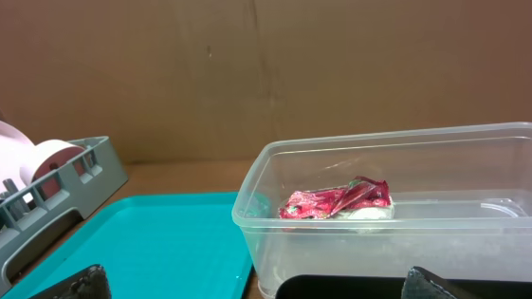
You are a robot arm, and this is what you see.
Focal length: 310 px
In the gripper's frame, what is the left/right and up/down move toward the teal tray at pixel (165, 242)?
5.1in to the left, then 8.1in down.
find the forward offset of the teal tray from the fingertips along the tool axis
~11.2in.
